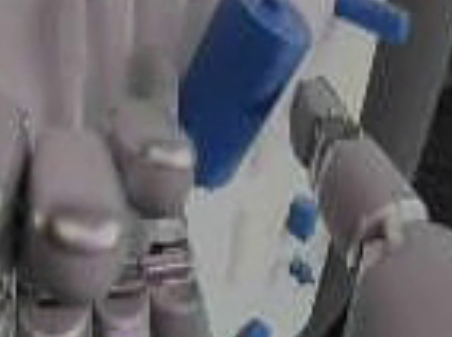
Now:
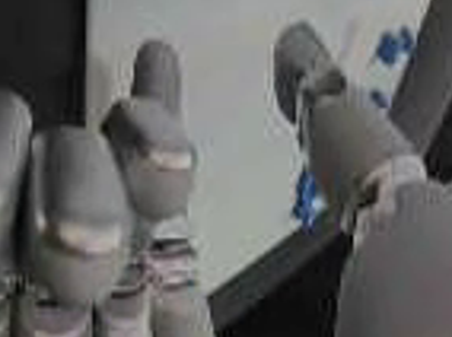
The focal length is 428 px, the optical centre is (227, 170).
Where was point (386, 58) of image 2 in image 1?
[303, 238]
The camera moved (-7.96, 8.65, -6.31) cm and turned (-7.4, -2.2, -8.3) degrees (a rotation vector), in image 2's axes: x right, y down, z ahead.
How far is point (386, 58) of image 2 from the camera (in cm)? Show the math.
Same point in image 1: (303, 238)
Lens distortion: too large to triangulate
Depth by eye ≈ 35.6 cm
